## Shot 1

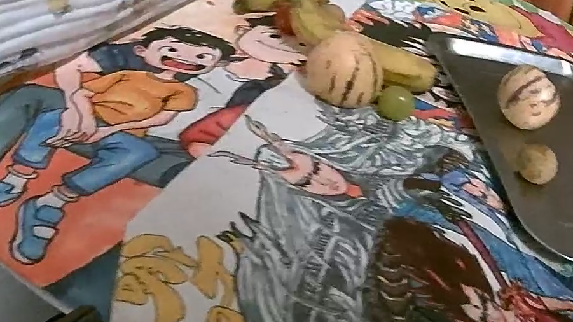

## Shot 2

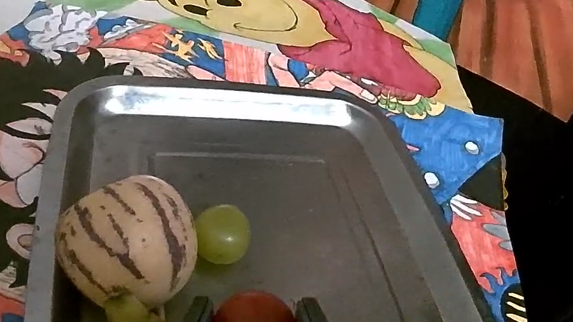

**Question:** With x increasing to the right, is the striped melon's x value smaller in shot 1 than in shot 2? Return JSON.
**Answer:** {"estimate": "no"}

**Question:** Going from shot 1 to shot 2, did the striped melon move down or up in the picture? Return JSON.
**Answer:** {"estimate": "down"}

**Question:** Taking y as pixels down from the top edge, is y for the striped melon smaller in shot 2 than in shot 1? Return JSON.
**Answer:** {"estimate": "no"}

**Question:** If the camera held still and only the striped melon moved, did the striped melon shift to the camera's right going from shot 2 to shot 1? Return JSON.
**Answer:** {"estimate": "yes"}

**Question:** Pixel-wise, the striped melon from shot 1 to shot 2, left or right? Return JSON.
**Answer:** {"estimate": "left"}

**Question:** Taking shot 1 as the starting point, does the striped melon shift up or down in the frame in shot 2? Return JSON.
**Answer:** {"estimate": "down"}

